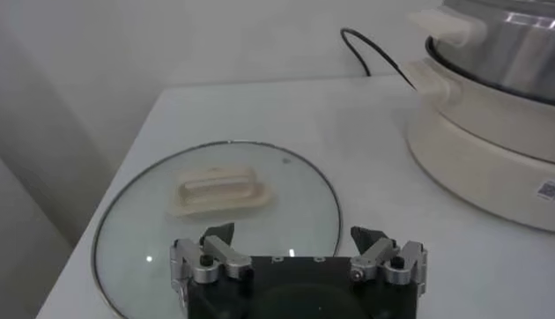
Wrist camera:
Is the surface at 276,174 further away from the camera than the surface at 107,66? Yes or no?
no
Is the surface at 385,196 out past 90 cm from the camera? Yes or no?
no
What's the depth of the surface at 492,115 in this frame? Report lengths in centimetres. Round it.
29
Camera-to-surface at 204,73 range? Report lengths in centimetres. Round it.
62
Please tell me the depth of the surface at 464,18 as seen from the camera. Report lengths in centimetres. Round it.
28
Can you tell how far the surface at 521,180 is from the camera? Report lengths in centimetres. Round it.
30
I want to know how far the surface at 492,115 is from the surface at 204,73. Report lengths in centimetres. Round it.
52
